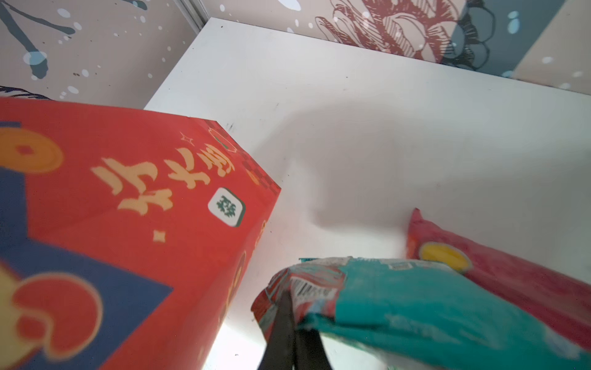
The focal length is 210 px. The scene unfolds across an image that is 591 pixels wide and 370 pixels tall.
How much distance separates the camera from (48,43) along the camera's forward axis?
359mm

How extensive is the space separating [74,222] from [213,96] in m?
0.381

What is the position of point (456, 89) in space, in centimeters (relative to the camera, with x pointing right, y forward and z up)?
(22.6, 28.9, 12.0)

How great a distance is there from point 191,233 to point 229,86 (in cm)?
36.1

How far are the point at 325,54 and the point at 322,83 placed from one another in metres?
0.059

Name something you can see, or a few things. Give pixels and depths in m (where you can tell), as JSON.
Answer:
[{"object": "white table", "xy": [383, 129], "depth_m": 0.298}, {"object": "pink chip bag", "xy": [511, 282], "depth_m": 0.145}, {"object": "teal packet", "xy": [415, 303]}, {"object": "paper bag", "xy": [128, 208], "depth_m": 0.098}]

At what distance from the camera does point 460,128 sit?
10.69 inches

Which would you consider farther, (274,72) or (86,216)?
(274,72)

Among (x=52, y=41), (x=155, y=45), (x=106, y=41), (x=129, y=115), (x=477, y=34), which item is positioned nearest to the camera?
(x=129, y=115)

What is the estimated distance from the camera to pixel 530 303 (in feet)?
0.423

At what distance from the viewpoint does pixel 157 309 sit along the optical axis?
3.34 inches

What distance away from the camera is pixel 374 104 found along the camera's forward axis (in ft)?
1.031

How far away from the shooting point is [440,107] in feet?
0.939

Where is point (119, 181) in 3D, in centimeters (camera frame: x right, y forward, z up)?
(-8.6, 10.2, 0.0)

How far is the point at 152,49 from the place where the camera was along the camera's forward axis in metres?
0.486

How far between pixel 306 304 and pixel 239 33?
0.524 meters

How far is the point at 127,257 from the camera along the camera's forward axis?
0.284ft
